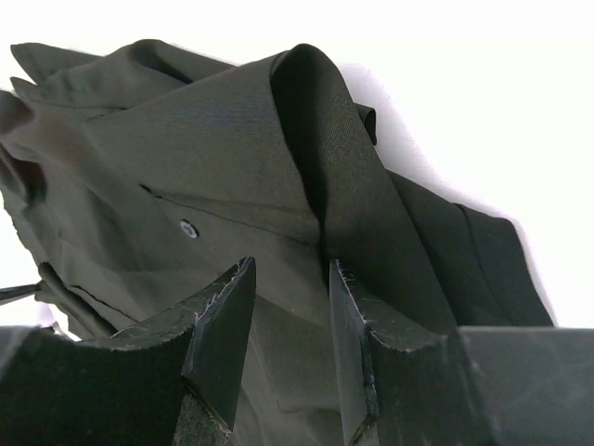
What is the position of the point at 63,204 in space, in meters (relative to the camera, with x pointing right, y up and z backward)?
(-0.224, 0.014, -0.333)

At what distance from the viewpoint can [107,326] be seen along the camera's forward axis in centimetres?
45.9

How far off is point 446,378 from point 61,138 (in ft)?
0.796

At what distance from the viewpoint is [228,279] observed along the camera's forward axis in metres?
0.118

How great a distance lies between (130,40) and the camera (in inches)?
7.23

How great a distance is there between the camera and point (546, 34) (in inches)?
3.38

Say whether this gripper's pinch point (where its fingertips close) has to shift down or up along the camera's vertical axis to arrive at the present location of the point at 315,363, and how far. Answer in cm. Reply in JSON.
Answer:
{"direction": "down", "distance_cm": 5.0}

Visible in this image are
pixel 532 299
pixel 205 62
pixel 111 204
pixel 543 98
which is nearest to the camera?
pixel 543 98

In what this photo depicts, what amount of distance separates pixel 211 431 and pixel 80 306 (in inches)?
19.54

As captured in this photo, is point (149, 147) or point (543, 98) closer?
point (543, 98)

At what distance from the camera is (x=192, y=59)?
0.152 metres

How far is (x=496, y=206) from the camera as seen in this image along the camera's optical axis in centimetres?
11.0

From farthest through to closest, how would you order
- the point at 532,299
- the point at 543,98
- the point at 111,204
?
1. the point at 111,204
2. the point at 532,299
3. the point at 543,98

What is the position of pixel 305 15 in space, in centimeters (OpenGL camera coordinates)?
(0.0, 6.8, -12.1)

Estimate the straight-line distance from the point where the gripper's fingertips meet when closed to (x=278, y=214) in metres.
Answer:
0.022

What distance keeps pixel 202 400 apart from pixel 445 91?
10.2cm

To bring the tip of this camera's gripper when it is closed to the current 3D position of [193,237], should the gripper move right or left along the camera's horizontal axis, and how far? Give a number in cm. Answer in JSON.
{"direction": "left", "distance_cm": 5.7}

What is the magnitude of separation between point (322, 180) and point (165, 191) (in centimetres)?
9.6

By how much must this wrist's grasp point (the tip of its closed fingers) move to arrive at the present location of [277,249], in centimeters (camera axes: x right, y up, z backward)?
(-0.6, 0.7, -0.7)

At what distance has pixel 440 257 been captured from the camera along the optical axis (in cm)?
12.0

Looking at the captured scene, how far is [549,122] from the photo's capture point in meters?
0.093

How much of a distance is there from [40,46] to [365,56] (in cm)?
21.8

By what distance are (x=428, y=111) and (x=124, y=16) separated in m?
0.158

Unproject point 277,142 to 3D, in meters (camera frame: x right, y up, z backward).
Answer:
(-0.009, 0.025, -0.118)

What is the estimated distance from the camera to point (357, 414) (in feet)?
0.250

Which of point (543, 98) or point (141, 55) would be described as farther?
point (141, 55)

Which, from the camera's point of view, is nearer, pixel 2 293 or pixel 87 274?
pixel 2 293
